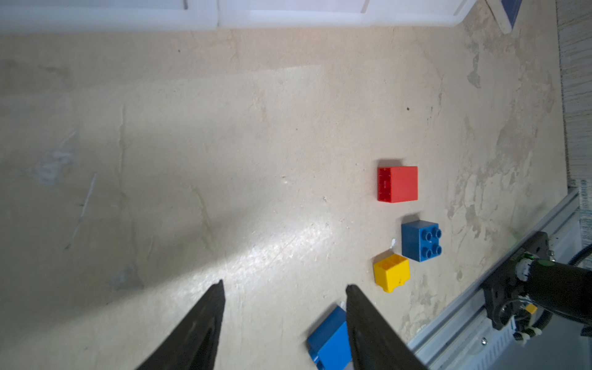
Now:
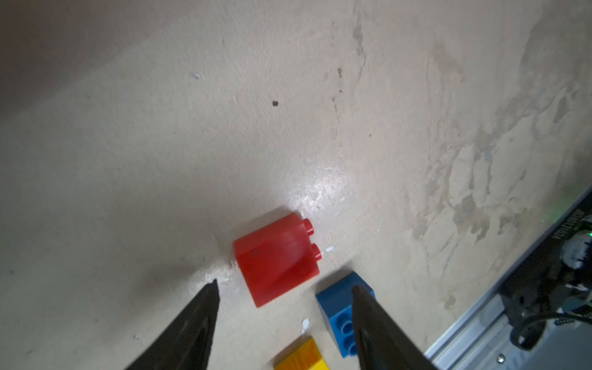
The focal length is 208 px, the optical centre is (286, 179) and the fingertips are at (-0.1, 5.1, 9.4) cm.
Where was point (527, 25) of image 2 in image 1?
[499, 127]
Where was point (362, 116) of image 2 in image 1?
[436, 133]
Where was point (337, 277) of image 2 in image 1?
[412, 219]
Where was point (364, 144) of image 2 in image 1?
[434, 147]
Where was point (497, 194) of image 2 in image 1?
[485, 212]
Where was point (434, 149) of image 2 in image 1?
[460, 168]
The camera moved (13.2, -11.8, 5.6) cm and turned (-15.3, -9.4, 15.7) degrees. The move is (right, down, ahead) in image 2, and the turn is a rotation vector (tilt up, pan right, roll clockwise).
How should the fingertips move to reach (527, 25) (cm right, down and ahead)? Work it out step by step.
Match in image 1: (499, 127)
Lens distortion: small
Without the rotation = (499, 127) rotated by (15.3, 9.4, -15.7) degrees = (594, -51)
Shift in y = -51 − 25 = -76 px
Pixels from centre = -51 − 179 = -230 px
Depth = (focal length × move down − pixels from centre × move ahead) / shift = (208 × (-11.8) − (-230) × 5.6) / (-76) = (-2454.4 − (-1288)) / (-76) = -1166.4 / (-76) = 15.3 cm
Right of the camera ≈ 17.9 cm
Down from the camera ≈ -10.6 cm
From the fingertips = (right, down, depth) − fingertips = (17.9, -10.6, 15.3) − (-0.1, 5.1, 9.4) = (18.0, -15.7, 5.9) cm
If I closed now, would that point be between the fingertips? no
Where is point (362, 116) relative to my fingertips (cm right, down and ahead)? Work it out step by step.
Match in image 1: (436, 133)
Lens distortion: small
Without the rotation = (436, 133) rotated by (15.3, 9.4, -15.7) degrees = (490, -3)
Shift in x = 490 − 362 = 128 px
Pixels from centre = 490 − 286 = 204 px
Depth = (focal length × move right − pixels from centre × move ahead) / shift = (208 × 13.2 − 204 × 5.6) / 128 = (2745.6 − 1142.4) / 128 = 1603.2 / 128 = 12.5 cm
Right of the camera ≈ 4.6 cm
Down from the camera ≈ -3.6 cm
From the fingertips = (right, down, depth) − fingertips = (4.6, -3.6, 12.5) − (-0.1, 5.1, 9.4) = (4.7, -8.7, 3.1) cm
If I closed now, would that point be between the fingertips? no
